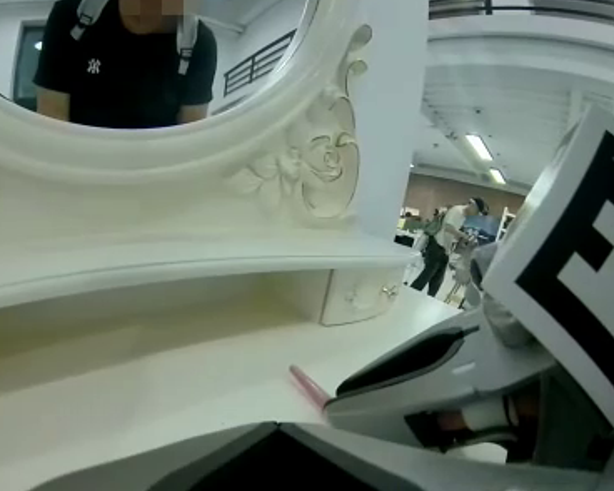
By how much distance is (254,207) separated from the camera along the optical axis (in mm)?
311

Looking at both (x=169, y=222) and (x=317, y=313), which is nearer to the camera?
(x=169, y=222)

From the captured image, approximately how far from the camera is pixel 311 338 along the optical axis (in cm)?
25.4

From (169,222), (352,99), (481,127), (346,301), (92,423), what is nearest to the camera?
(92,423)

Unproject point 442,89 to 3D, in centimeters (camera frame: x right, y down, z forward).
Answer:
(169.9, -199.2, 288.1)

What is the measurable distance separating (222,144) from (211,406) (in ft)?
0.798

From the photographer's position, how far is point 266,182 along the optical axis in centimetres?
31.3

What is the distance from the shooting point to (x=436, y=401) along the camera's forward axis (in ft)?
0.279

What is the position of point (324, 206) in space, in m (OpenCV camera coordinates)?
(0.026, -0.059, 0.381)

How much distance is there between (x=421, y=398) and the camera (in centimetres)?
9.1

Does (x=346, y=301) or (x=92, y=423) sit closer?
(x=92, y=423)

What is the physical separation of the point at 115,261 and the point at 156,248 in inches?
1.66

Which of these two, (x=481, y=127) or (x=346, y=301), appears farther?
(x=481, y=127)

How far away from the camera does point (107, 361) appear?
153 millimetres

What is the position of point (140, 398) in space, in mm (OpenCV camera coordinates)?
(-115, 102, 130)

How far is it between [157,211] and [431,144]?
16.360ft

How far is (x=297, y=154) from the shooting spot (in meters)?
0.331

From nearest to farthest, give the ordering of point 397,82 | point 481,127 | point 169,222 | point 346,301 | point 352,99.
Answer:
point 169,222 → point 346,301 → point 352,99 → point 397,82 → point 481,127

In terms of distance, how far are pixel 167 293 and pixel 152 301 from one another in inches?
0.76

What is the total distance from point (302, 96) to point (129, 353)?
0.339m

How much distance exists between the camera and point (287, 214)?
1.136 ft

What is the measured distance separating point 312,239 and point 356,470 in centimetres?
26.9

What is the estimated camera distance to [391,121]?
53.3 centimetres
